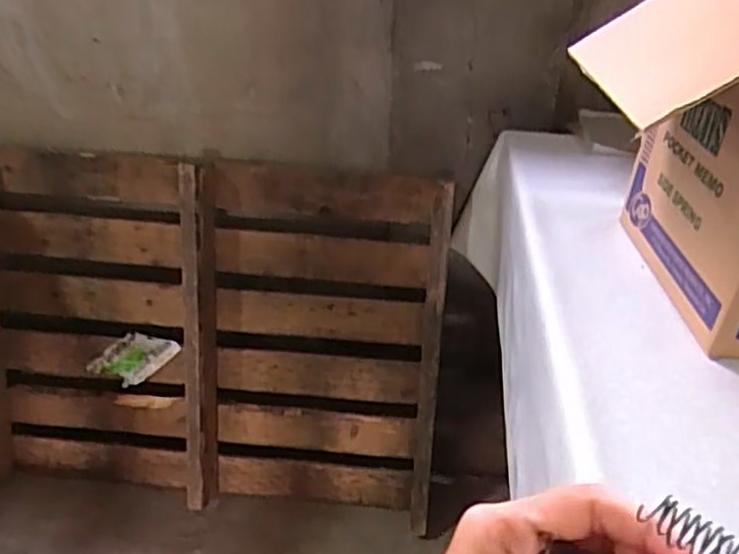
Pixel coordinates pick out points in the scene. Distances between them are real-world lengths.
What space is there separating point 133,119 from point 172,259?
0.895ft

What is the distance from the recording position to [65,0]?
1217 millimetres

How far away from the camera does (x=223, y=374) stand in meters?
1.378

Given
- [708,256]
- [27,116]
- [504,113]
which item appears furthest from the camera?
[27,116]

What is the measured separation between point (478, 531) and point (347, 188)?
1074 mm

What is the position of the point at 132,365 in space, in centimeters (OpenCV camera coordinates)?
(-49.4, 18.7, 140.3)

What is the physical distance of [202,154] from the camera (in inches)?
50.57

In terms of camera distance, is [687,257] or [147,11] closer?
[687,257]

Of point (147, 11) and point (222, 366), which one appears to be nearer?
point (147, 11)

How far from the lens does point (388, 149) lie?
1282 millimetres

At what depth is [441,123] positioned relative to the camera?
4.034 ft

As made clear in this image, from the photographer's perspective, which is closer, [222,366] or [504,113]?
[504,113]

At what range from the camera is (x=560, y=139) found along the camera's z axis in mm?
1118

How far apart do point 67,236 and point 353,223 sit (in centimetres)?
57.6

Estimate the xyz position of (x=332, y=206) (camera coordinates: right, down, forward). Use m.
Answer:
(-0.069, -0.133, 1.273)

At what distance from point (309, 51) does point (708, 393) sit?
3.071 feet

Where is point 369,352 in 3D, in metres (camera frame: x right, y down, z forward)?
(0.000, 0.152, 1.327)

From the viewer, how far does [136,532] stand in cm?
136.8

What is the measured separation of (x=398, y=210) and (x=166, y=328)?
0.538 metres

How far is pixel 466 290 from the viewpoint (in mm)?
1373

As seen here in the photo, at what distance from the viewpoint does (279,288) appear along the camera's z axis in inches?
52.38

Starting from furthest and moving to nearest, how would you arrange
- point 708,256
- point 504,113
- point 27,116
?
point 27,116, point 504,113, point 708,256

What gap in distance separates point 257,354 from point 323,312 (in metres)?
0.170
